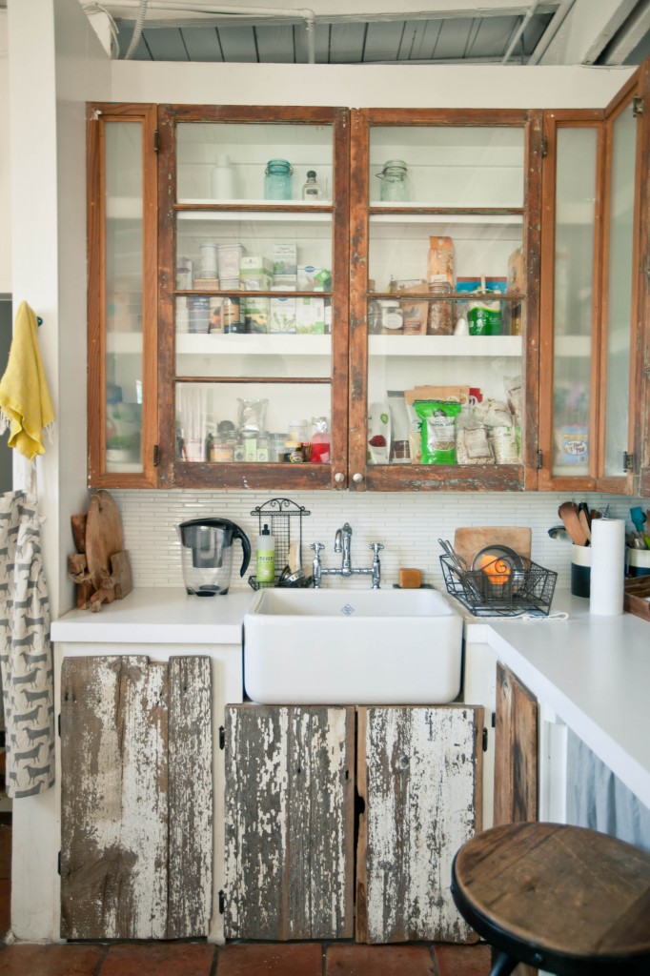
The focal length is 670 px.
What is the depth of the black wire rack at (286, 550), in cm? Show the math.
Edges: (279, 497), (279, 586)
Physical size ≈ 34.1 cm
Apparent size = 586 - 497 = 89 px
Depth = focal length · physical size / apparent size = 670 · 34.1 / 89 = 256.7 cm
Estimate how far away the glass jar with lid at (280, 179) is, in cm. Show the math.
Edges: (278, 159), (278, 201)
Physical size ≈ 14.4 cm
Apparent size = 201 - 159 = 42 px
Depth = focal length · physical size / apparent size = 670 · 14.4 / 42 = 229.7 cm
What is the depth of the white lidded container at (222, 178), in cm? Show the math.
Edges: (224, 154), (224, 202)
Physical size ≈ 16.5 cm
Apparent size = 202 - 154 = 48 px
Depth = focal length · physical size / apparent size = 670 · 16.5 / 48 = 230.3 cm
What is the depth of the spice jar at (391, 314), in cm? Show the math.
Edges: (391, 300), (391, 333)
Physical size ≈ 11.5 cm
Apparent size = 333 - 300 = 33 px
Depth = focal length · physical size / apparent size = 670 · 11.5 / 33 = 233.5 cm
